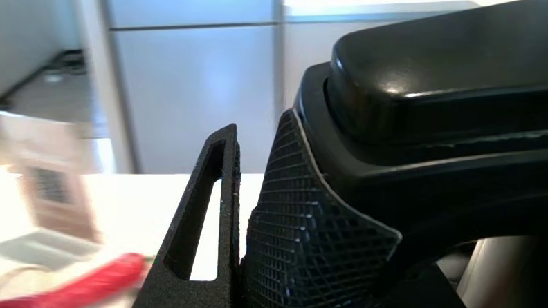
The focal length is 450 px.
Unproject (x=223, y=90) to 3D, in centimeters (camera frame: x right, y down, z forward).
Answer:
(-21.1, -25.7, 182.0)

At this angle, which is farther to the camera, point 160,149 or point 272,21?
point 160,149

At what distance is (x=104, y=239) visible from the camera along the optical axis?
50.9 centimetres

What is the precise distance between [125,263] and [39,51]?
12.376 ft

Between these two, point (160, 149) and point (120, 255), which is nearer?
point (120, 255)

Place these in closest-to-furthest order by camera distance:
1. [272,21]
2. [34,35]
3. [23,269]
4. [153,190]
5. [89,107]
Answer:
[23,269] < [153,190] < [272,21] < [89,107] < [34,35]

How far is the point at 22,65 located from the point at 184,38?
2315mm

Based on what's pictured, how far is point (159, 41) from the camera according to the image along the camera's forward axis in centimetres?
171.5

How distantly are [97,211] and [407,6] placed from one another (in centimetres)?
139.4

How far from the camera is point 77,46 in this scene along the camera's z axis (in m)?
3.988

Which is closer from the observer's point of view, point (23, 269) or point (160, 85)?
point (23, 269)

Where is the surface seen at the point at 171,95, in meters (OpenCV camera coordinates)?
(-0.428, -0.241, 1.835)

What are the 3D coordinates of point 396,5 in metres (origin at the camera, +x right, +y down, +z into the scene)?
(0.435, -0.530, 1.641)

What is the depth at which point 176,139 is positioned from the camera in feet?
6.379

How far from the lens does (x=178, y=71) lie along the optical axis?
1776 millimetres

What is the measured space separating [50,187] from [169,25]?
1328 millimetres

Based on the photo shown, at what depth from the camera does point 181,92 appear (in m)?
1.827

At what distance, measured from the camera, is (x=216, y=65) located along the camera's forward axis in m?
1.764

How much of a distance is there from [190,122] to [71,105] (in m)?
1.548

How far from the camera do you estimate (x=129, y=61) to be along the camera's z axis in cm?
176.1

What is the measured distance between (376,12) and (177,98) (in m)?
0.841

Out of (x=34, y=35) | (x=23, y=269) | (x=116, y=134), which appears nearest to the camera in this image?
(x=23, y=269)

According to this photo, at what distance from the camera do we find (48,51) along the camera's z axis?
12.226 feet
